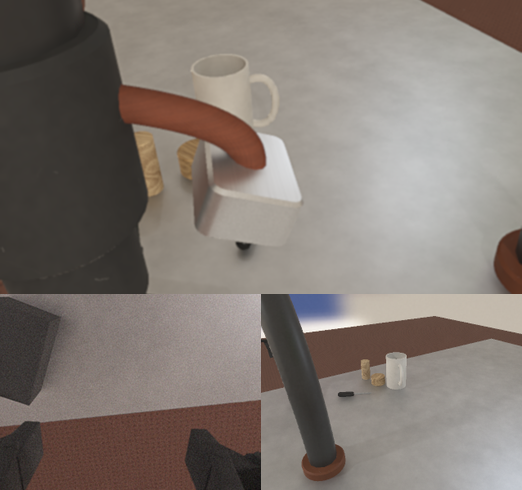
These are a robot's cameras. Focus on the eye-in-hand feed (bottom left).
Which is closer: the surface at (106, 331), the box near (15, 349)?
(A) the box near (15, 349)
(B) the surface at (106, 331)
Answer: A
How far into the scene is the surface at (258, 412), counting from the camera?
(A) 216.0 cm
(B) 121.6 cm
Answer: B
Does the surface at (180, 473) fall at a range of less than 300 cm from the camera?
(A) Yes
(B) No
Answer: A
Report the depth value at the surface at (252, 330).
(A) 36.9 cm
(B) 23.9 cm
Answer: B
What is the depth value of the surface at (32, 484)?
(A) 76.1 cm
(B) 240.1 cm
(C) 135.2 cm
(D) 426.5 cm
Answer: C
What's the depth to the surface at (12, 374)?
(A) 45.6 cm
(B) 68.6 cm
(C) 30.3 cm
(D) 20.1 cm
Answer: D
